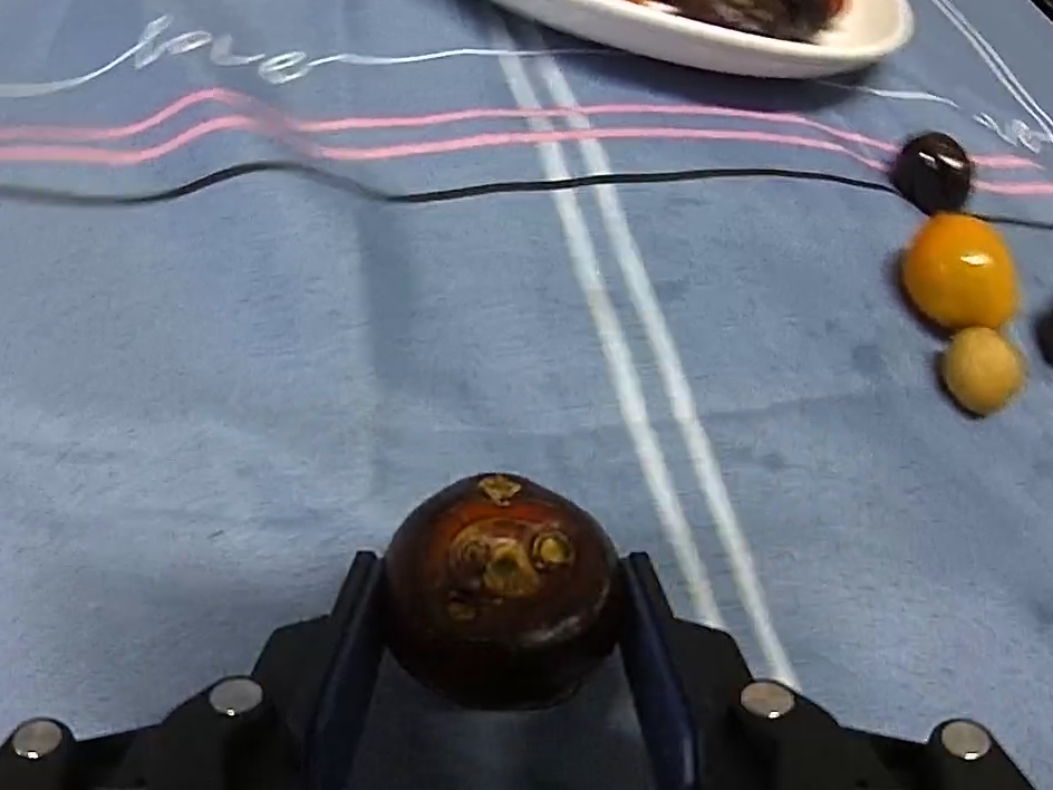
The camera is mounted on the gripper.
Query: Which would a lidar pulse from the camera bounce back from sooner: the small yellow fruit near (985, 373) or the dark fruit near (495, 579)?
1: the dark fruit 2: the small yellow fruit
Result: 1
Query: To push the dark fruit near (495, 579) toward the small yellow fruit near (985, 373), which side of the dark fruit near (495, 579) does my hand go on, left or right, from the camera's view?
1: right 2: left
Result: 2
Query: Moving a pointer rightward across the image, is the dark fruit near (495, 579) reached after the small yellow fruit near (985, 373)?
1: no 2: yes
Result: 1
Query: If the photo is revealed on screen with a downward wipe, which of the dark fruit near (495, 579) or the small yellow fruit near (985, 373) shows up first?
1: the small yellow fruit 2: the dark fruit
Result: 1
